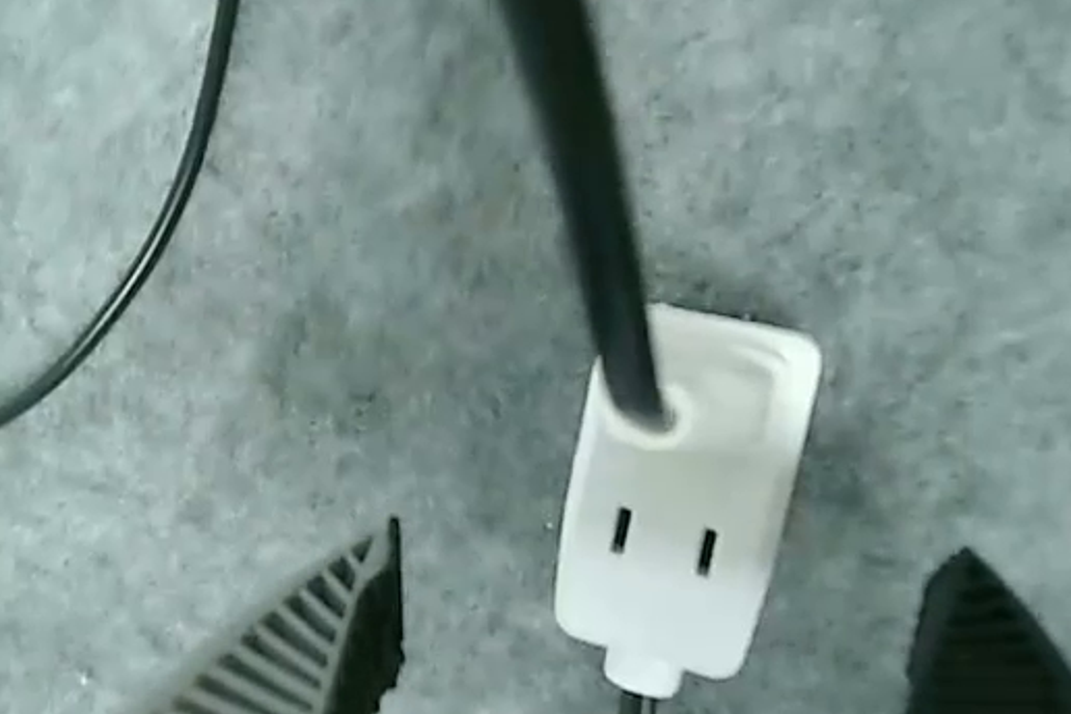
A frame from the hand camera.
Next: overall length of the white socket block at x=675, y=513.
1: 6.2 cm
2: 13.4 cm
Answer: 1
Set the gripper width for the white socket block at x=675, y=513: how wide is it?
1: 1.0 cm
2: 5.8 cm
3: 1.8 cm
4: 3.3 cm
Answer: 4
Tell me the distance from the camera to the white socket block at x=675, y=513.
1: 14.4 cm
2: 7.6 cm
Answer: 1
